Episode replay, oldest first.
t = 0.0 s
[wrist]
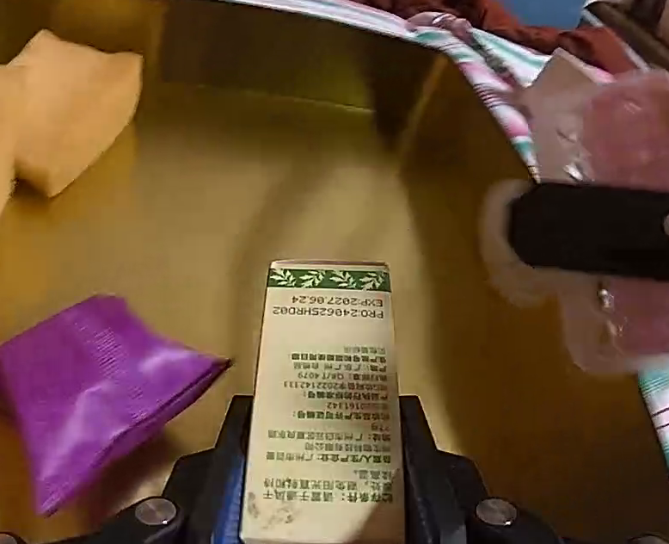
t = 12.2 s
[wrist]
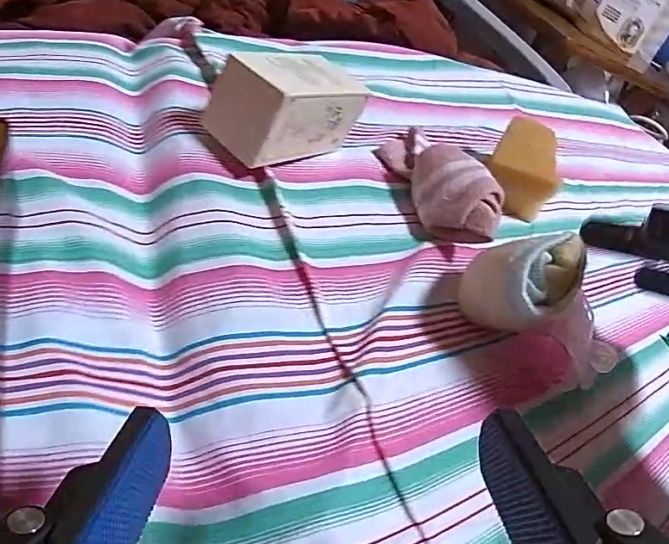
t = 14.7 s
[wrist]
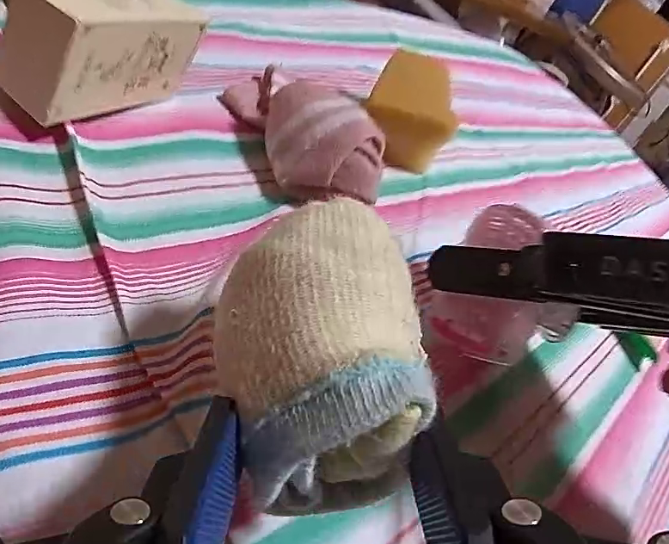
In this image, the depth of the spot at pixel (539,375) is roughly 0.259 m.
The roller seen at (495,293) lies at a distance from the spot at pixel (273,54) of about 0.260 m.
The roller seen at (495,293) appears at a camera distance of 0.194 m.
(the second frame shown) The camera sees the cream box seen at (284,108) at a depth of 0.277 m.
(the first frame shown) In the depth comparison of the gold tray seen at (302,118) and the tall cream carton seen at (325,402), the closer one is the tall cream carton.
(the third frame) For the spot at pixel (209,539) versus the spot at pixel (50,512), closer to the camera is the spot at pixel (209,539).
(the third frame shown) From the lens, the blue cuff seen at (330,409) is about 0.101 m away.
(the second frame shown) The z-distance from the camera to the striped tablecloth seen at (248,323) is 0.236 m.
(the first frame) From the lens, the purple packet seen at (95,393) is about 0.105 m away.
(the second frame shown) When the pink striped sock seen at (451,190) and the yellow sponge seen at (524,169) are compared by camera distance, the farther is the yellow sponge.
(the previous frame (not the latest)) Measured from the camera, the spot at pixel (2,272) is 0.210 m away.
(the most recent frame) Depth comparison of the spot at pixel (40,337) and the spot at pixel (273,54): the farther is the spot at pixel (273,54).
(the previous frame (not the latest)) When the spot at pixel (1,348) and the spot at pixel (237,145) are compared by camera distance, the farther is the spot at pixel (237,145).
